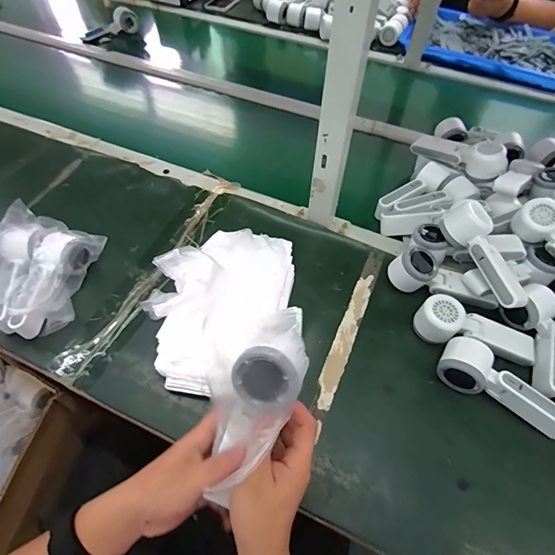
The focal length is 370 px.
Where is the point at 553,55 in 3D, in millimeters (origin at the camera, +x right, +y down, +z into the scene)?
(777, -625, 1031)

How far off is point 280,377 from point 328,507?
0.207 m

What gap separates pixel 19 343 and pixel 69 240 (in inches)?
6.48

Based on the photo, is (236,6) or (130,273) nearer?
(130,273)

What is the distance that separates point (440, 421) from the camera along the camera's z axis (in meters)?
0.467

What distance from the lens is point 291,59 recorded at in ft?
3.944

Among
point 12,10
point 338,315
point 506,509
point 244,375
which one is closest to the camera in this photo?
point 244,375

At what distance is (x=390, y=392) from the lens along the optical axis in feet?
1.609

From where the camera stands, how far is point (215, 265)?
0.502 meters

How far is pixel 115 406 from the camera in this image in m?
0.472

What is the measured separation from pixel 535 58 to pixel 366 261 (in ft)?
2.953

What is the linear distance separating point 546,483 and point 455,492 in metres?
0.110

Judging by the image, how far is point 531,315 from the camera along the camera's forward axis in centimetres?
52.1

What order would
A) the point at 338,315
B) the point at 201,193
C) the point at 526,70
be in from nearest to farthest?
the point at 338,315, the point at 201,193, the point at 526,70

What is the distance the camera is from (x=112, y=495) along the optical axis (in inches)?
13.10

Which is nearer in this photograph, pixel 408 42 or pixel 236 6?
pixel 408 42

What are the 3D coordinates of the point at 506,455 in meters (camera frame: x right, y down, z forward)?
(0.277, 0.216, 0.444)

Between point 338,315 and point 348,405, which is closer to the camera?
point 348,405

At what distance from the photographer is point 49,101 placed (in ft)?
5.322

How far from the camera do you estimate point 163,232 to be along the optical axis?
25.59 inches

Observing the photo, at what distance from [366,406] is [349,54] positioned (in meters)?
0.429

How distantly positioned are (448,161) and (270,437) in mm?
621

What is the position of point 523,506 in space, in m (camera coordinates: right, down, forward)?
(0.277, 0.258, 0.413)
